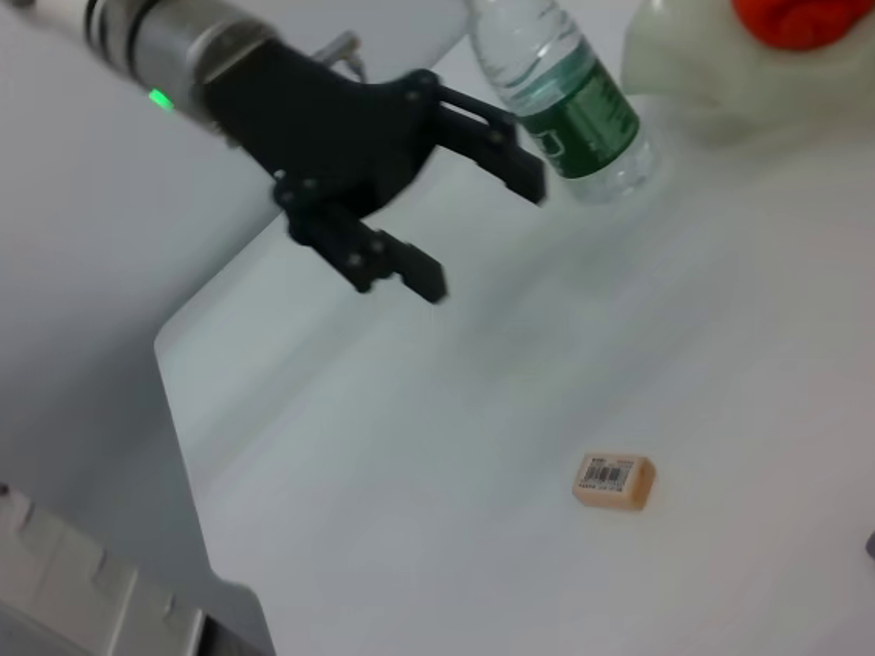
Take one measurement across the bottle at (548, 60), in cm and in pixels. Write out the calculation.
Real size ≈ 6.0 cm
Endpoints: (497, 96), (585, 36)
Apparent size = √((585 - 497)² + (96 - 36)²) = 107 px
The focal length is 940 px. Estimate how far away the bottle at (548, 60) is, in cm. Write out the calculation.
Depth = focal length · real size / apparent size = 940 · 6.0 / 107 = 52.7 cm
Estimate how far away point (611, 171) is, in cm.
57.3
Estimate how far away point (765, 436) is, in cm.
40.1
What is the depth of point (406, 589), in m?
0.471
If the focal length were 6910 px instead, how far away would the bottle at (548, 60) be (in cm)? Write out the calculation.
Depth = focal length · real size / apparent size = 6910 · 6.0 / 107 = 387.5 cm
